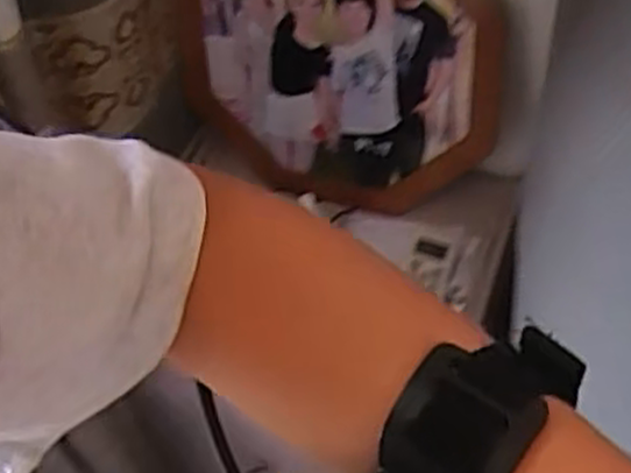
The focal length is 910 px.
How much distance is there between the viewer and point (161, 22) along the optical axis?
104.1 centimetres

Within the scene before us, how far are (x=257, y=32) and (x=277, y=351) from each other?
78.7cm

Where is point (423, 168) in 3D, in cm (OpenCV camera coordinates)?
(12.4, -7.9, 102.9)

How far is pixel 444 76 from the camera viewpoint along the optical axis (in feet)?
3.08

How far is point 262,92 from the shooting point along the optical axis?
1.06m

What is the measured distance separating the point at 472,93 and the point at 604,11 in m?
0.29

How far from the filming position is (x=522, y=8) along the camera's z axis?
0.84 meters

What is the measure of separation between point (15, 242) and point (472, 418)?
0.13 meters

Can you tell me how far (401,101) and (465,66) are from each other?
0.09 meters

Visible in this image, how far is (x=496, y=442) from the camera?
23.8 centimetres

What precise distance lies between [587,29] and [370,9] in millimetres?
314

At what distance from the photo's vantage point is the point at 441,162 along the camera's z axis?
1.02 meters

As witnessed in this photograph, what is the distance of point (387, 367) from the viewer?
25.7 cm

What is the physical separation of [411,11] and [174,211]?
685 millimetres

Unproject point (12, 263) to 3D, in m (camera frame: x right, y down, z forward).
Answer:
(-0.079, 0.007, 0.240)

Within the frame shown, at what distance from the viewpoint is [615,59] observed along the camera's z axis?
650mm

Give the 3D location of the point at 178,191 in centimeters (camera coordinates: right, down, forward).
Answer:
(-4.3, -1.5, 28.7)

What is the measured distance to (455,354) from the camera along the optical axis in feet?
0.82
